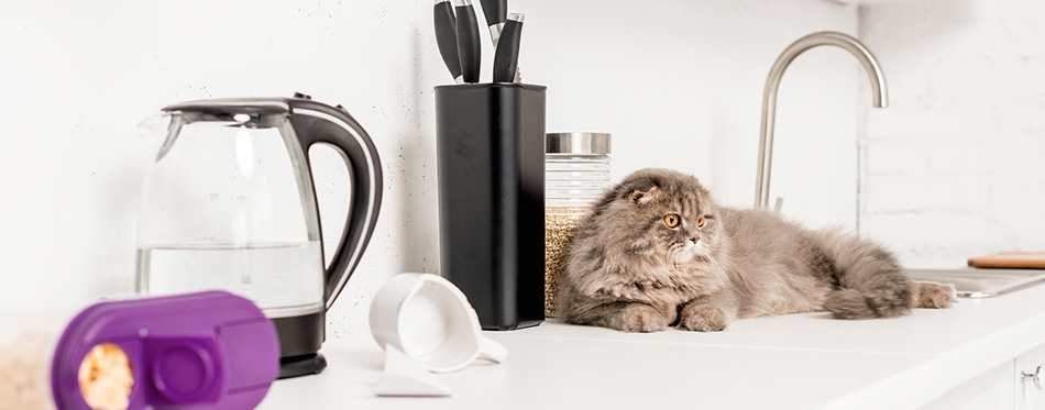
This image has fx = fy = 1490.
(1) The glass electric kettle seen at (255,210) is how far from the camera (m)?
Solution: 1.183 meters
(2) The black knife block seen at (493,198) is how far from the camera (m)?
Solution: 1.471 meters
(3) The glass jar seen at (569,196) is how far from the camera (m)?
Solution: 1.670 meters
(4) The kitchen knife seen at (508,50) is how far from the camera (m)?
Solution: 1.485 meters
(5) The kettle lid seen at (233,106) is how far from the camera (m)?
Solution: 1.177 meters
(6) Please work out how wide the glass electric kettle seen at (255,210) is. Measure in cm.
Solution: 20.8 centimeters
